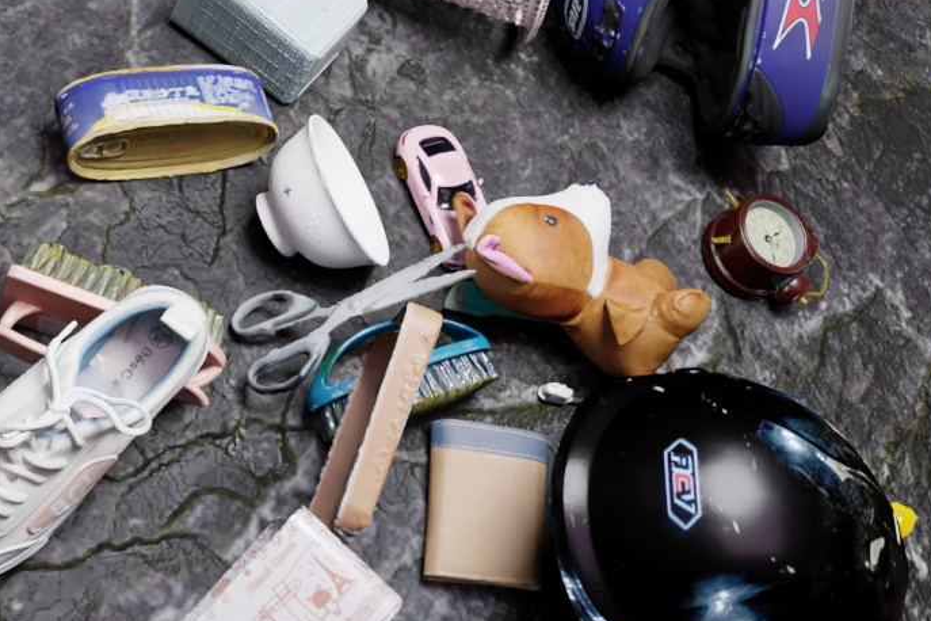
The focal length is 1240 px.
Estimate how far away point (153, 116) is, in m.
0.851
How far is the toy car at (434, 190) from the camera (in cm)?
97.6
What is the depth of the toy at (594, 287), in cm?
93.0
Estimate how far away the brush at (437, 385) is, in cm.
88.4
